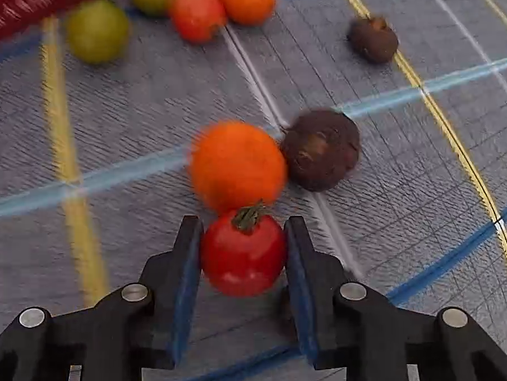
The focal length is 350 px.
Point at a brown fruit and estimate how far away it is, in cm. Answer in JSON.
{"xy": [321, 149], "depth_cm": 14.8}
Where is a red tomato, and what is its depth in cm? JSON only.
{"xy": [244, 254], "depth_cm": 10.4}
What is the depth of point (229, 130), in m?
0.139
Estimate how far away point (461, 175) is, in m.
0.183
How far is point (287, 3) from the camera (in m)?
0.228
